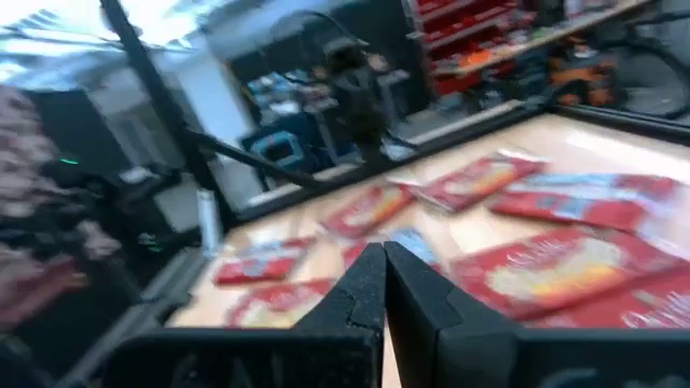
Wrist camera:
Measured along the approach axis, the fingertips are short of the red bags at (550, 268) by 16 cm.
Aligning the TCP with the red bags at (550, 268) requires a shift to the right.
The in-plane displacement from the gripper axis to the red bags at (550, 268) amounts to 17 cm to the right and 11 cm down.
